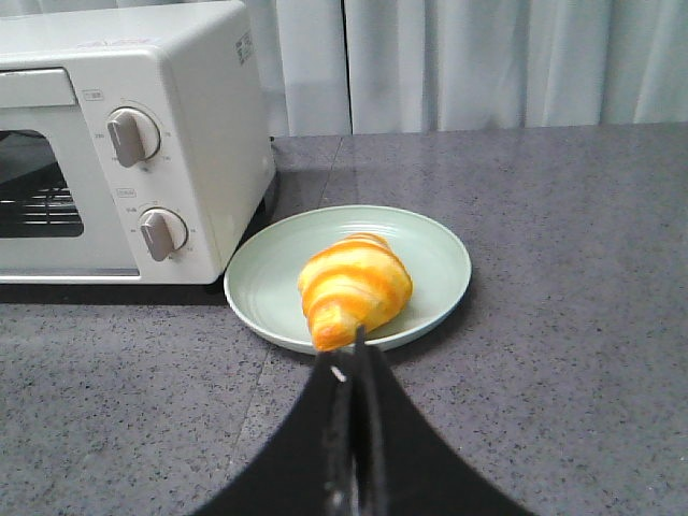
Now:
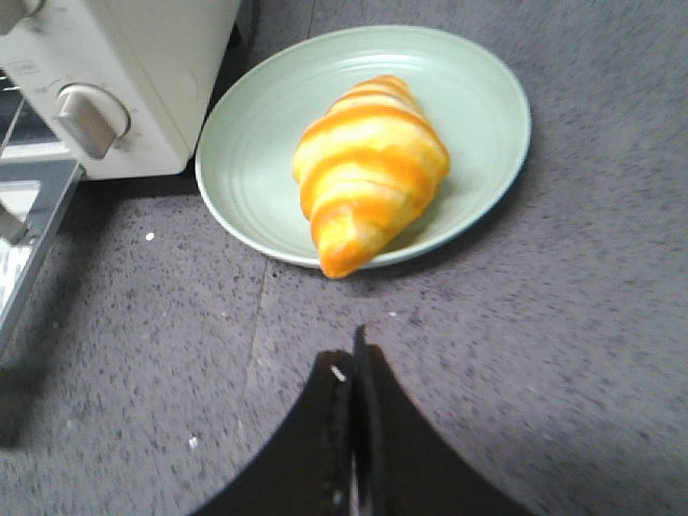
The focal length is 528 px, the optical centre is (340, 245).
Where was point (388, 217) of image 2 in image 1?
[365, 313]
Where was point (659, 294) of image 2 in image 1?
[560, 392]
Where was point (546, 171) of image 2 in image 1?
[484, 308]
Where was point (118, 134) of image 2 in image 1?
[176, 247]
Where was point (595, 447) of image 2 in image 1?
[507, 491]
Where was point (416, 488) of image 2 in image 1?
on the gripper
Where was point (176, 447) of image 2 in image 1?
[176, 477]
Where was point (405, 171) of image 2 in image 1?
[380, 285]
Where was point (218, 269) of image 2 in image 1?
[228, 356]
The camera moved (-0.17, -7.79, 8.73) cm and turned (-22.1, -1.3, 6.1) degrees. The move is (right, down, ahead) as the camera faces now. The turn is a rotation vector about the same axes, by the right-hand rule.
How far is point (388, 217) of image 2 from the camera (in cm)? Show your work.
In image 1: (365, 313)
Lens distortion: small
With the camera's turn undone = (365, 313) rotated by (22.1, 1.3, -6.1) degrees = (374, 102)
Shift in y = 102 − 217 = -115 px
Pixels from centre = 102 − 245 = -143 px
Depth = (focal length × move down − pixels from centre × move ahead) ÷ shift = (528 × (-7.79) − (-143) × 8.73) ÷ (-115) = (-4113.12 − (-1248.39)) ÷ (-115) = -2864.73 ÷ (-115) = 24.9 cm
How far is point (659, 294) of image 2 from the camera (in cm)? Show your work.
In image 1: (560, 392)
Lens distortion: small
With the camera's turn undone = (560, 392) rotated by (22.1, 1.3, -6.1) degrees = (573, 161)
Shift in y = 161 − 294 = -133 px
Pixels from centre = 161 − 245 = -84 px
Depth = (focal length × move down − pixels from centre × move ahead) ÷ shift = (528 × (-7.79) − (-84) × 8.73) ÷ (-133) = (-4113.12 − (-733.32)) ÷ (-133) = -3379.8 ÷ (-133) = 25.4 cm
